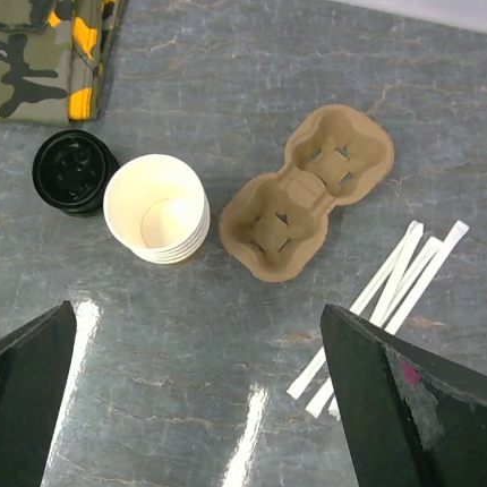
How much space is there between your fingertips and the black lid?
approx. 40.2cm
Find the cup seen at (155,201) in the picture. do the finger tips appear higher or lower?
lower
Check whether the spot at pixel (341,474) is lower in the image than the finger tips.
yes
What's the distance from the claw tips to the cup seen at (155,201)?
approx. 31.5cm
